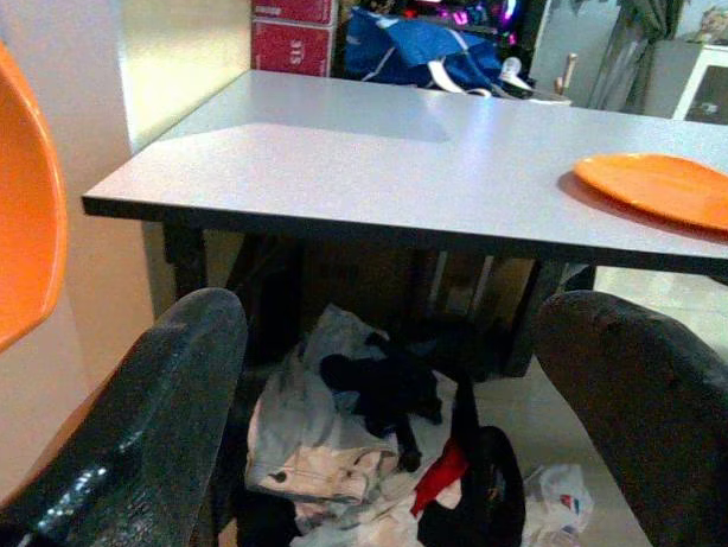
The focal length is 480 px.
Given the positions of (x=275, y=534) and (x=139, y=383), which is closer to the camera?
(x=139, y=383)

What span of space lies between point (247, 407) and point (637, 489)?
73.8cm

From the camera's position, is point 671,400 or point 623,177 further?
point 623,177

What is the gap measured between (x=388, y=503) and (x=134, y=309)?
44.6 cm

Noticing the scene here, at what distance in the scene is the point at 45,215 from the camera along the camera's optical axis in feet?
0.631

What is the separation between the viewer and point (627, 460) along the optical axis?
7.8cm

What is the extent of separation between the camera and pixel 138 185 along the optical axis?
0.356 meters

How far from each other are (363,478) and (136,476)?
2.188ft

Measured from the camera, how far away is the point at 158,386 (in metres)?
0.062

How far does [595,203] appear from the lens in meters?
0.441

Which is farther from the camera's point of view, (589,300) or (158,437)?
(589,300)

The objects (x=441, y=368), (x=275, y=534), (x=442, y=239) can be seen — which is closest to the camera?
(x=442, y=239)

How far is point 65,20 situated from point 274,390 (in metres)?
0.559

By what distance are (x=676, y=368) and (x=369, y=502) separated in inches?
26.90

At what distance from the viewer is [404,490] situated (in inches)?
28.28

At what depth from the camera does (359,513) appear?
660mm

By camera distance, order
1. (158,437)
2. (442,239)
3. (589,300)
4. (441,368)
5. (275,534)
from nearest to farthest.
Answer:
(158,437), (589,300), (442,239), (275,534), (441,368)

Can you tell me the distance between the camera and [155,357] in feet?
0.217

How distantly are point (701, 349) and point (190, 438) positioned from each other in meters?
0.076

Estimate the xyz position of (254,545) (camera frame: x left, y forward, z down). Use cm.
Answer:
(15.2, 65.5, 37.6)

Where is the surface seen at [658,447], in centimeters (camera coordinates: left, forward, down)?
(-4.4, 7.0, 2.6)

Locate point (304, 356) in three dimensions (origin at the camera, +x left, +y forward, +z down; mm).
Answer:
(106, 844, 148)

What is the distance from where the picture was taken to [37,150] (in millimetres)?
187
